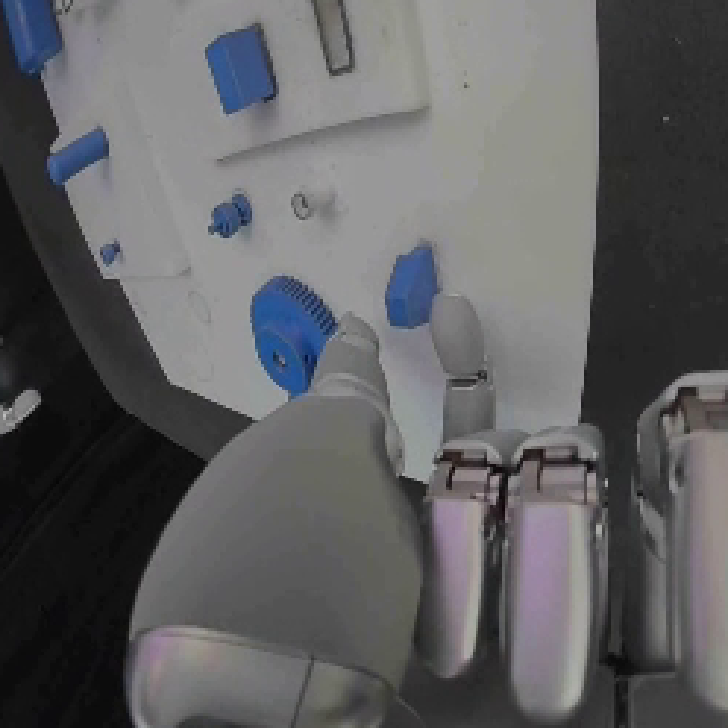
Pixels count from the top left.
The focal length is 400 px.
If I'm looking through this camera, how far away is the gear located at (292, 330) (m)?
approx. 0.196 meters
If I'm looking through this camera, how far away is the spot at (104, 133) (m)?
approx. 0.206 meters
If I'm looking through this camera, how far away is the spot at (104, 248) (m)?
approx. 0.260 meters
If I'm looking through this camera, how far away is the peg located at (412, 289) (m)?
approx. 0.135 meters
If I'm looking through this camera, how far away is the spot at (688, 201) (m)?
approx. 0.088 meters
If I'm looking through this camera, how far away is the spot at (265, 139) (m)?
approx. 0.152 meters
Which of the spot at (653, 271) or the spot at (283, 180) is the shorter distance from the camera?
the spot at (653, 271)
